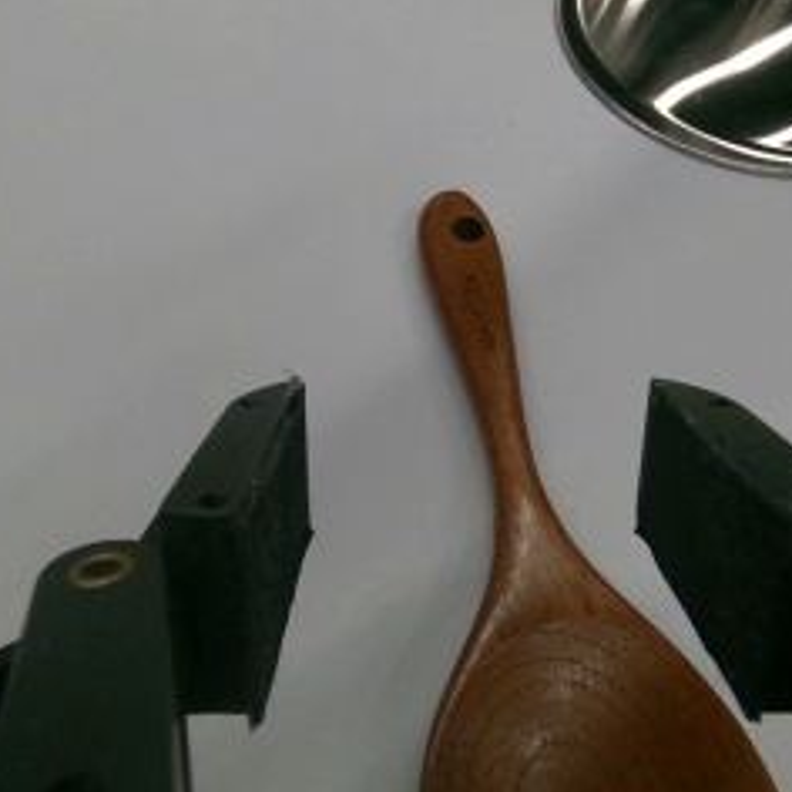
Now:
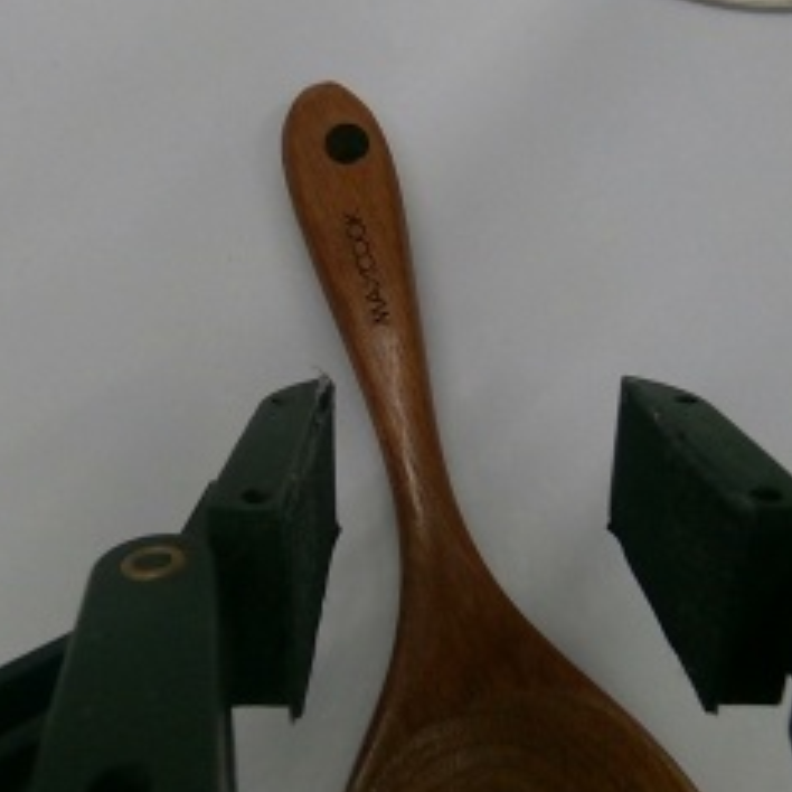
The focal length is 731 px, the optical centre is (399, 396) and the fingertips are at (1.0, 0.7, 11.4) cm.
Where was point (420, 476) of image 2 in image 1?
[521, 457]
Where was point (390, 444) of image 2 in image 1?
[494, 432]
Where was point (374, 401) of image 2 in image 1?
[480, 401]
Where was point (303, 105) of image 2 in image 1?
[437, 203]
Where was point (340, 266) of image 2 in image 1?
[460, 308]
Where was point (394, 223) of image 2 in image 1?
[500, 284]
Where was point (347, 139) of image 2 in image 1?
[468, 227]
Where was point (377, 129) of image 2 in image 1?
[488, 224]
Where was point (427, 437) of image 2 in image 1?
[521, 431]
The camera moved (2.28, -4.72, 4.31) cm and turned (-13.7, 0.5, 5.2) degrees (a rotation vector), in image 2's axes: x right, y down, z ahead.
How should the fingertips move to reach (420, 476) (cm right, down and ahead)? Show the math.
Match in image 1: (521, 457)
Lens distortion: small
Corrected for the turn = (521, 457) rotated by (13.7, -0.5, -5.2) degrees = (513, 270)
Shift in y = 270 - 476 = -206 px
Pixels from centre = 270 - 396 = -126 px
Depth = (focal length * move down - pixels from centre * move ahead) / shift = (731 * (-4.72) - (-126) * 4.31) / (-206) = (-3450.32 - (-543.06)) / (-206) = -2907.26 / (-206) = 14.1 cm
Right of the camera = (x - centre x) * depth / focal length = (420 - 399) * 14.1 / 731 = 0.4 cm
Down from the camera = (y - centre y) * depth / focal length = (476 - 396) * 14.1 / 731 = 1.5 cm
From the fingertips = (right, down, depth) - fingertips = (0.4, 1.5, 14.1) - (1.0, 0.7, 11.4) = (-0.6, 0.8, 2.7) cm
Between the fingers? no
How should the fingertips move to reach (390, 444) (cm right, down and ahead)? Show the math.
Match in image 1: (494, 432)
Lens distortion: small
Corrected for the turn = (494, 432) rotated by (13.7, -0.5, -5.2) degrees = (484, 247)
Shift in y = 247 - 444 = -197 px
Pixels from centre = 247 - 396 = -149 px
Depth = (focal length * move down - pixels from centre * move ahead) / shift = (731 * (-4.72) - (-149) * 4.31) / (-197) = (-3450.32 - (-642.19)) / (-197) = -2808.13 / (-197) = 14.3 cm
Right of the camera = (x - centre x) * depth / focal length = (390 - 399) * 14.3 / 731 = -0.2 cm
Down from the camera = (y - centre y) * depth / focal length = (444 - 396) * 14.3 / 731 = 0.9 cm
From the fingertips = (right, down, depth) - fingertips = (-0.2, 0.9, 14.3) - (1.0, 0.7, 11.4) = (-1.2, 0.2, 2.9) cm
Between the fingers? no
